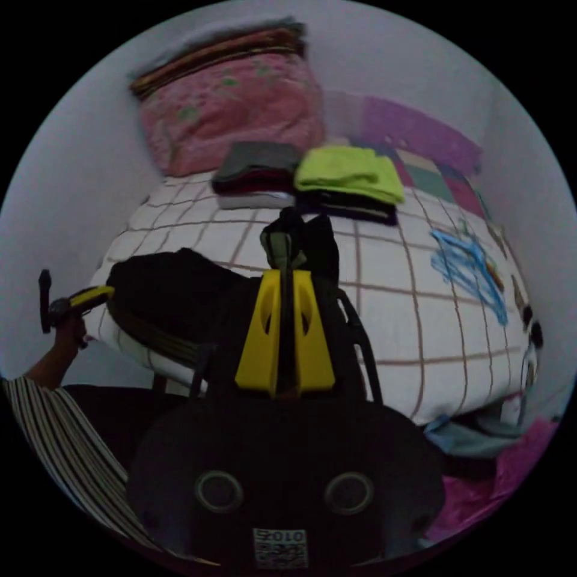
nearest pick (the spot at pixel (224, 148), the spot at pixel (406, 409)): The spot at pixel (406, 409)
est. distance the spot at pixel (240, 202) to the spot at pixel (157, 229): 41.3 centimeters
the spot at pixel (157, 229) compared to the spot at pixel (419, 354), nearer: The spot at pixel (419, 354)
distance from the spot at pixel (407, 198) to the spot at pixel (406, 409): 82.1 centimeters
